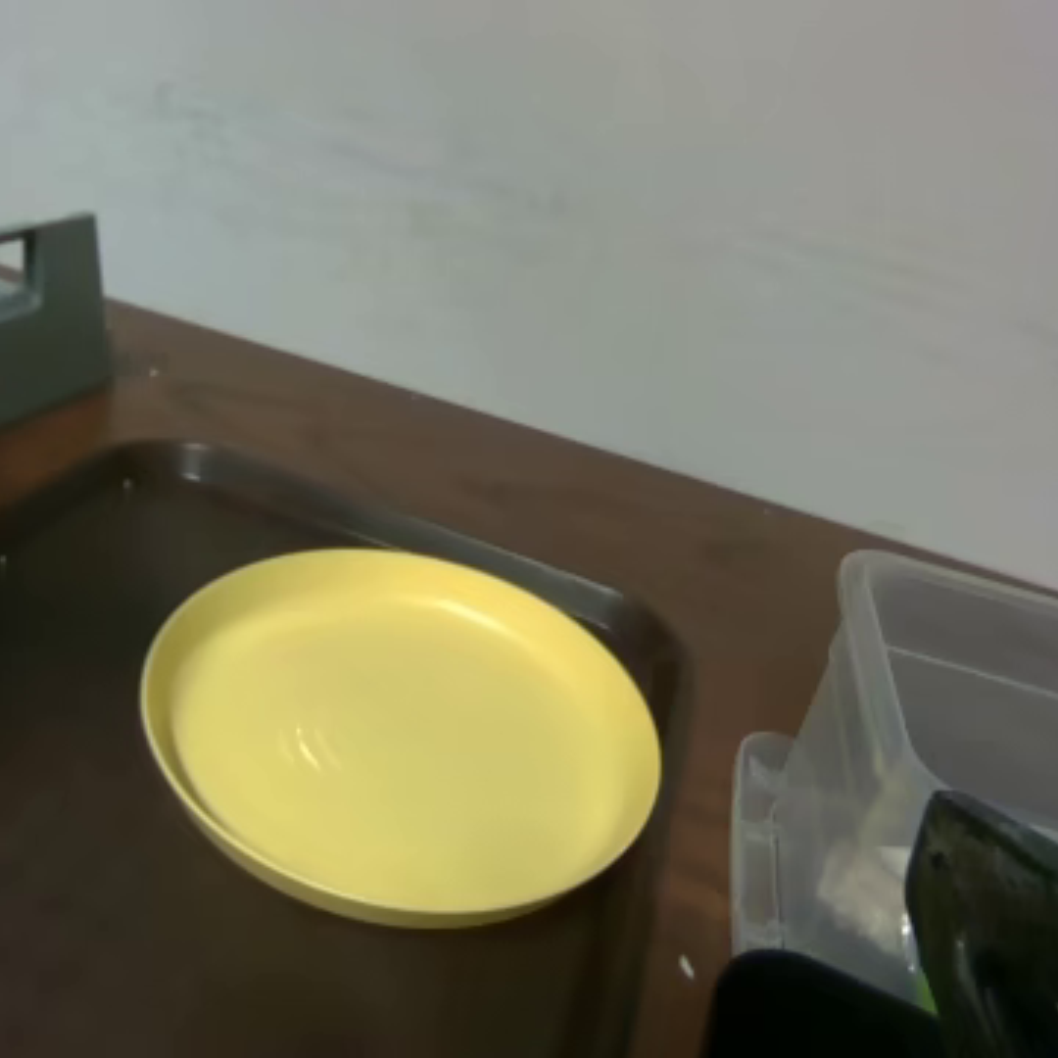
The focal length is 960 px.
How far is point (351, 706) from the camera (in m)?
0.36
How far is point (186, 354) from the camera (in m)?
0.63
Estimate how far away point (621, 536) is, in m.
0.52
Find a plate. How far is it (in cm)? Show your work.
Location: (398, 730)
Edges: (141, 675), (654, 803)
Apparent size = sqrt((654 - 141)^2 + (803 - 675)^2) = 529 px
Physical size ≈ 18.1 cm
Depth = focal length * physical size / apparent size = 960 * 18.1 / 529 = 32.8 cm
